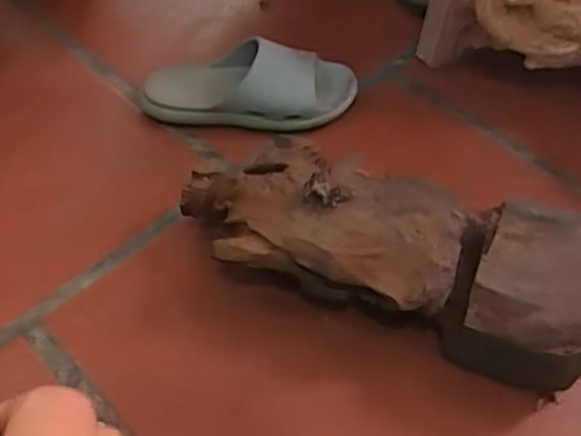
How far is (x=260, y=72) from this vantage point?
73.9 centimetres

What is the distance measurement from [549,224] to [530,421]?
0.543 feet

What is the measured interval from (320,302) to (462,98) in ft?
1.058

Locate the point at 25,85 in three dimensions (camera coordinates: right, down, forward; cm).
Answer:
(-33.1, -16.6, 79.2)

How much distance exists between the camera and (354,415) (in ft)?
1.749

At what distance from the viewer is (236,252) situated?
54.7 cm

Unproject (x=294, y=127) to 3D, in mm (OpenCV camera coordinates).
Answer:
(4, -102, 716)

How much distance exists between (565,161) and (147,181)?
1.507 feet

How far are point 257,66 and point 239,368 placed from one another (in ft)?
1.166

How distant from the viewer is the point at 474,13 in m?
0.710

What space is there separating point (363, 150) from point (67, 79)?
374 mm

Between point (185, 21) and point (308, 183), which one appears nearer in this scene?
point (308, 183)

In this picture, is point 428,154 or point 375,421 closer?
point 375,421

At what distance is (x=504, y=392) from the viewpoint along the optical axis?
535 mm

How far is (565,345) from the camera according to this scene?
0.471m

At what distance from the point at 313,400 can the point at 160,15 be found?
22.24 inches

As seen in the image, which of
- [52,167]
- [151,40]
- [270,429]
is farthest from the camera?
[151,40]

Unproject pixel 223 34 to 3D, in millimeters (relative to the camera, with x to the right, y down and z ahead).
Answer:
(-90, -245, 845)

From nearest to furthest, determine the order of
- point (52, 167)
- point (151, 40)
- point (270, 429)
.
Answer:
1. point (270, 429)
2. point (52, 167)
3. point (151, 40)

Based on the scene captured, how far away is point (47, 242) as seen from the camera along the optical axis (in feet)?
2.065

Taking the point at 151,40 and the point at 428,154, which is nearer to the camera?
the point at 428,154

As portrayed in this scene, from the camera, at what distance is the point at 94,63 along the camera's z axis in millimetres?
787

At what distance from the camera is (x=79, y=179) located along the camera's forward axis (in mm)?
674
